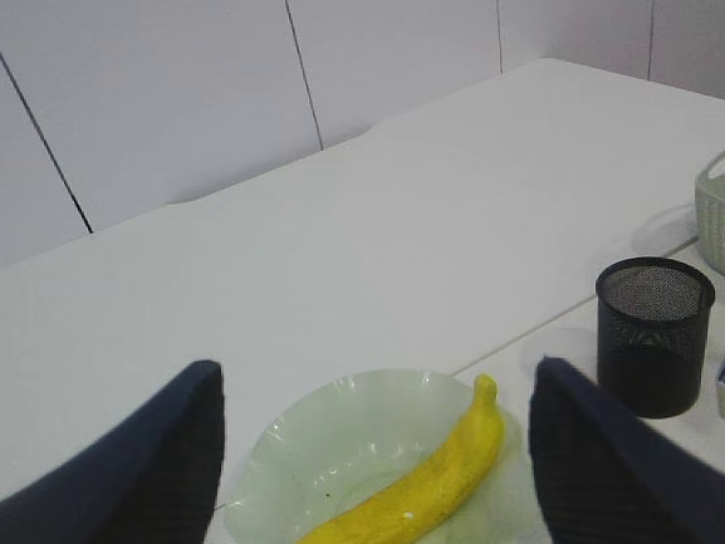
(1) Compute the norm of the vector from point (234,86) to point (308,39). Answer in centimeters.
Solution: 14.1 cm
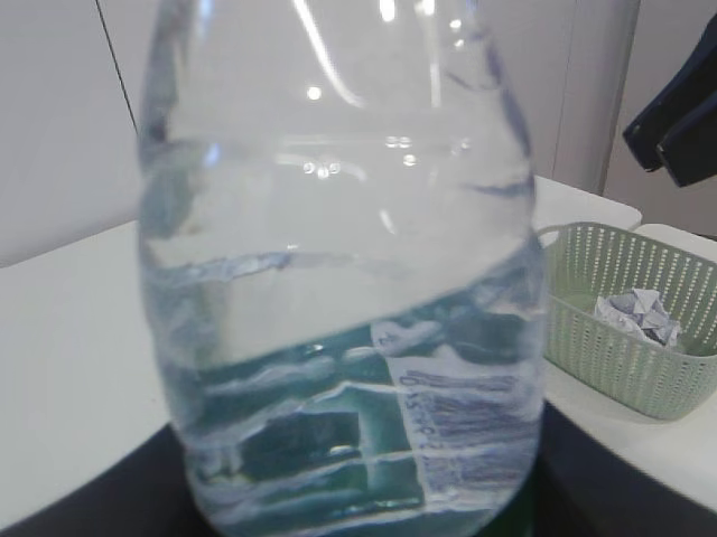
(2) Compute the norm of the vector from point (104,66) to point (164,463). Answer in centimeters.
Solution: 85.3 cm
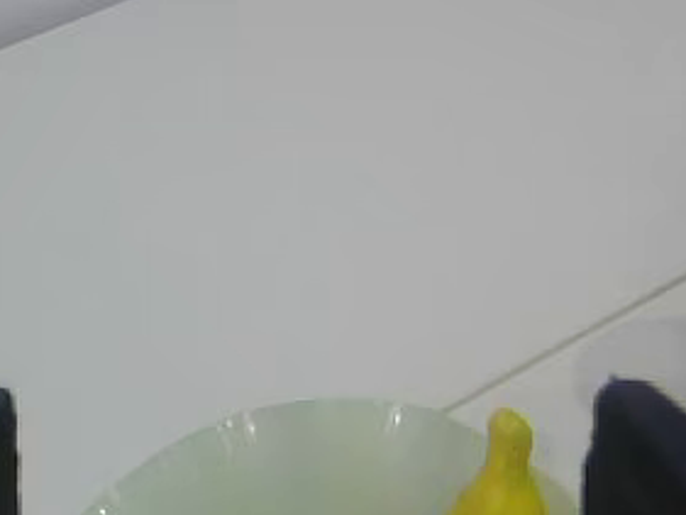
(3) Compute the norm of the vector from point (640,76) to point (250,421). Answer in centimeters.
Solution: 41.3 cm
